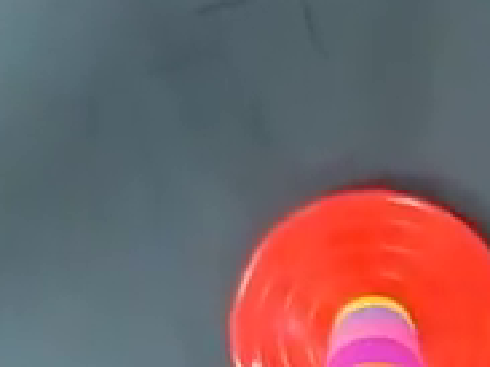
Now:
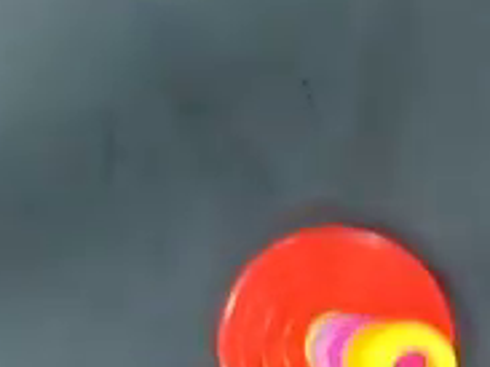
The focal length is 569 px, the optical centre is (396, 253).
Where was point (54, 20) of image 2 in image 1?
out of view
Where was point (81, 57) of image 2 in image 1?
[52, 30]
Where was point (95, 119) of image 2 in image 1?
[72, 96]
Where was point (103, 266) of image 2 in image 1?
[98, 261]
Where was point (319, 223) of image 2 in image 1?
[338, 183]
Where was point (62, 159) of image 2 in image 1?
[44, 146]
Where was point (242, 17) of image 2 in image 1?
out of view
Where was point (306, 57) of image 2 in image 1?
out of view
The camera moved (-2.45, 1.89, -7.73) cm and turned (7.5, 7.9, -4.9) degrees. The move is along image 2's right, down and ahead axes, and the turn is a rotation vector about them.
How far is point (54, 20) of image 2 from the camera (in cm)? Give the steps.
Match in image 1: out of view, so can't triangulate
Depth by eye ≈ 39.8 cm
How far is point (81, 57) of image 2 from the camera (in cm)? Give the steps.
Match in image 1: (52, 30)
Lens distortion: too large to triangulate
Depth by eye ≈ 39.9 cm
